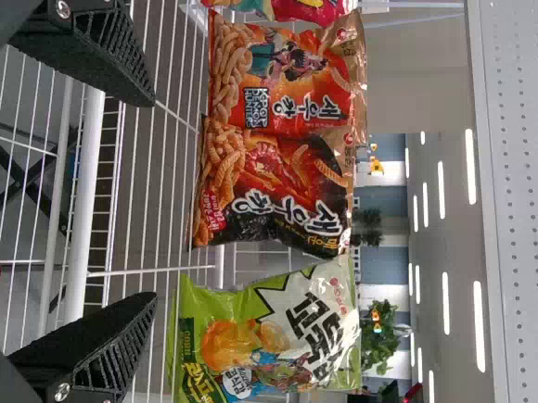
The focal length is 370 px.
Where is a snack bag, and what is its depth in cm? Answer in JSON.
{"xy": [279, 81], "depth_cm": 45.9}
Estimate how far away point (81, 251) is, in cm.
25.8
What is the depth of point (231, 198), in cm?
41.5
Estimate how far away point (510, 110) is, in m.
0.46
